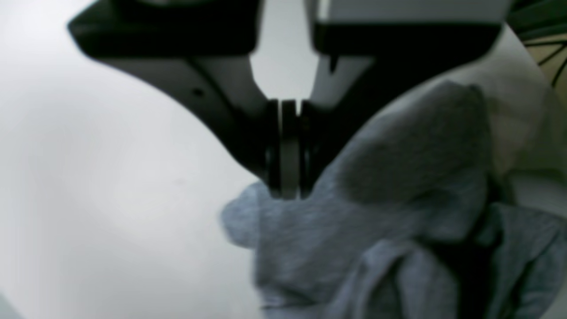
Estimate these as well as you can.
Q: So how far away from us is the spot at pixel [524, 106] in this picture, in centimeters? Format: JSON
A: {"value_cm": 18.5}
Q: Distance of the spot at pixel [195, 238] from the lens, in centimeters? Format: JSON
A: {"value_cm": 22.9}
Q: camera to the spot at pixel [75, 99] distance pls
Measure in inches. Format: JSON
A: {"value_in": 8.0}
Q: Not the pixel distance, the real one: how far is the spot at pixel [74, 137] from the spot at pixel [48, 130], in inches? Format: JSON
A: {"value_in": 1.0}
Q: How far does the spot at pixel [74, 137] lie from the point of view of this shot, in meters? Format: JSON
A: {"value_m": 0.211}
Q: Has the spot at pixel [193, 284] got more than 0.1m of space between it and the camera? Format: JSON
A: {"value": true}
